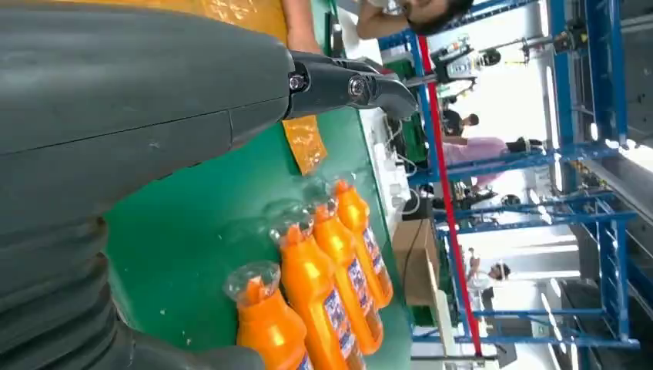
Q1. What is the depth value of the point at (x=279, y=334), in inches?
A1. 13.2

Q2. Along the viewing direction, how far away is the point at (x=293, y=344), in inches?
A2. 13.3

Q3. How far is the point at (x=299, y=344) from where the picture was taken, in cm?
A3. 34.8

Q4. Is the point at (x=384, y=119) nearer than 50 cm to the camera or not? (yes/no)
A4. no

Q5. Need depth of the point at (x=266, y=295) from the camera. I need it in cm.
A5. 33.9

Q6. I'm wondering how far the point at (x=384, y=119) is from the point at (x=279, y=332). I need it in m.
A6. 0.805

